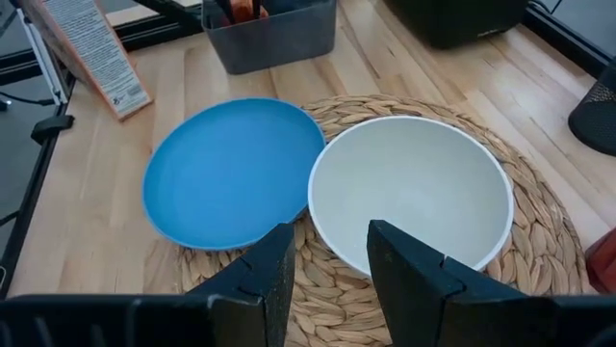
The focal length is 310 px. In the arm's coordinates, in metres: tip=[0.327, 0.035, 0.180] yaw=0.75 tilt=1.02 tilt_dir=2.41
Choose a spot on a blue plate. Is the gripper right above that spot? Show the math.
Blue plate: at (225, 181)
Spot straight below the gripper: (351, 333)
Error right in the picture ≈ -0.125 m
Error up in the picture ≈ 0.155 m
Picture right, in the arm's axes = (cos(yaw), sin(yaw)) = (cos(0.75), sin(0.75)) = (0.732, 0.682)
Picture up, in the arm's axes = (-sin(yaw), cos(yaw)) = (-0.682, 0.732)
Move = error right × picture right + error up × picture up = -0.125 × (0.732, 0.682) + 0.155 × (-0.682, 0.732) = (-0.197, 0.028) m
Target = tip + move = (0.327, 0.035) + (-0.197, 0.028) = (0.130, 0.063) m
Distance to move = √((-0.197)² + 0.028²) = 0.199 m
Lined up (within 0.02 m)? 0.199 ≥ 0.02, so no
